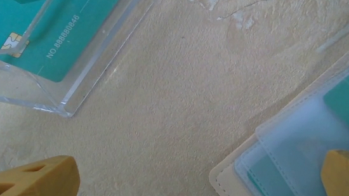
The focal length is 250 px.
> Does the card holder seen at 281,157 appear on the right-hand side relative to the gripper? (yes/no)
yes
